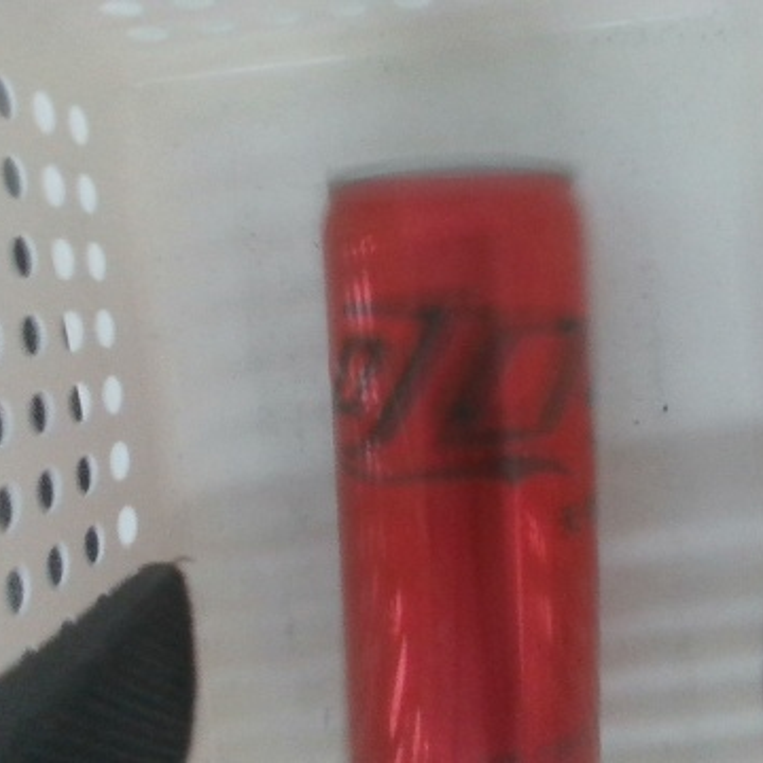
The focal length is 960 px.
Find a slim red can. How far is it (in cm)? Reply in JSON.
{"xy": [456, 467], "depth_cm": 18.3}
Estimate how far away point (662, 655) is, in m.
0.227
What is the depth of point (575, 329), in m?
0.194
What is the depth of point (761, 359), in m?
0.226
